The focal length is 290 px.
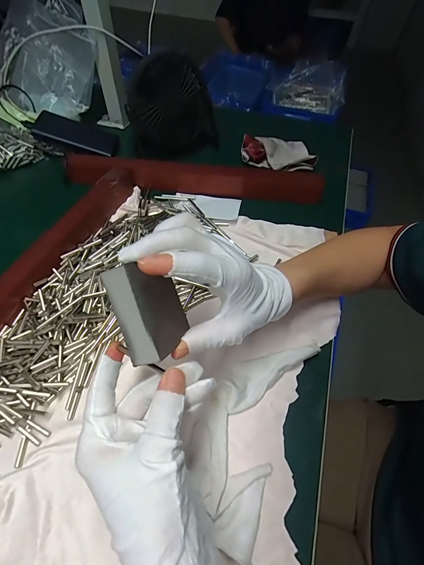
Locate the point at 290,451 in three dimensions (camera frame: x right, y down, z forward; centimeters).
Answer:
(7.0, 15.1, 26.0)

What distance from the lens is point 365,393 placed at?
1.645ft

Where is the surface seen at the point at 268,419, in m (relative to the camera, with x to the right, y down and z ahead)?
(0.053, 0.129, 0.275)

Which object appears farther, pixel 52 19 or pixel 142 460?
pixel 52 19

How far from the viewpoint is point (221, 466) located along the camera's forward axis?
24.6 centimetres

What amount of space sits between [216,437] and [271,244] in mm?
244

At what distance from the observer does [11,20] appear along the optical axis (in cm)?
45.9

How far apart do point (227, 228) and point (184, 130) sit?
7.14 inches

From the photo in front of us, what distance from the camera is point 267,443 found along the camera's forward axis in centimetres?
26.4

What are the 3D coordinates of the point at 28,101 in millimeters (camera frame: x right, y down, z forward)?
(-317, -313, 503)

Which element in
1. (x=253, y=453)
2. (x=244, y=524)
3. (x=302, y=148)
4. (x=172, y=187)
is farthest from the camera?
(x=302, y=148)

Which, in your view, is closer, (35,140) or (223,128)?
(35,140)

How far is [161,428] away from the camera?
17.2cm

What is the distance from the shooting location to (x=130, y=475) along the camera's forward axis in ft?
0.525

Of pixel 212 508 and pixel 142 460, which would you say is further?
pixel 212 508

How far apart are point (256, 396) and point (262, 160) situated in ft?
1.282

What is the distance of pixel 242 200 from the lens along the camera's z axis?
0.453 m

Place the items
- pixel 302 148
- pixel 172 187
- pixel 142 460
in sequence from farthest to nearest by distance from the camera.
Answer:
pixel 302 148 → pixel 172 187 → pixel 142 460

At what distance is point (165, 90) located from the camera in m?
0.415

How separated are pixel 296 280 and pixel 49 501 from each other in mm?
282

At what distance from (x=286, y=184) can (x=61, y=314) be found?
338mm

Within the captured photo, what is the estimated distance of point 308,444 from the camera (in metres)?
0.264

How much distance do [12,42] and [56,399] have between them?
556 mm
